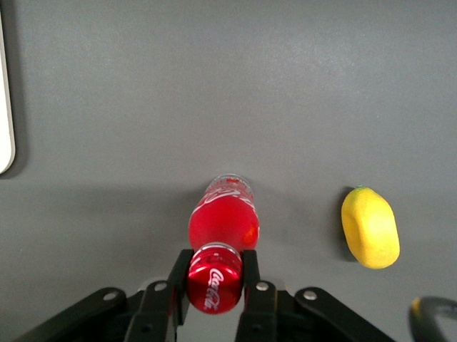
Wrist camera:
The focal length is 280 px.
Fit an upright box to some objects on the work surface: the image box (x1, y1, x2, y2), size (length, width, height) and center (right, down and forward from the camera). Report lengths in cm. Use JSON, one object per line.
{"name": "yellow mango", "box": [341, 186, 400, 269], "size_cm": [7.8, 4.1, 4.9], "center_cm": [14.5, 5.7, 28.9]}

